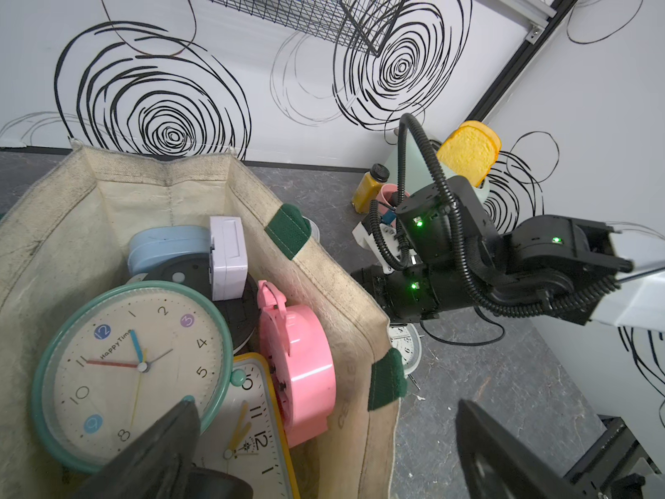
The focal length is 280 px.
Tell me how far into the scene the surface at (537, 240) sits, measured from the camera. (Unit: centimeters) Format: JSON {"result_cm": 24.6}
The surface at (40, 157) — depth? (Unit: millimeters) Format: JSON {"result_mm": 438}
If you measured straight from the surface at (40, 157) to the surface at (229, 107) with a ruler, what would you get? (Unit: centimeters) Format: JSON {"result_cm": 31.5}
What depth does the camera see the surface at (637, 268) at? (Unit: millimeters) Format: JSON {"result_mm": 211}
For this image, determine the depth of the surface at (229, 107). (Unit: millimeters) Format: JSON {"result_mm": 557}
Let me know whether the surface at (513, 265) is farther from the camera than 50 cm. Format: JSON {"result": false}
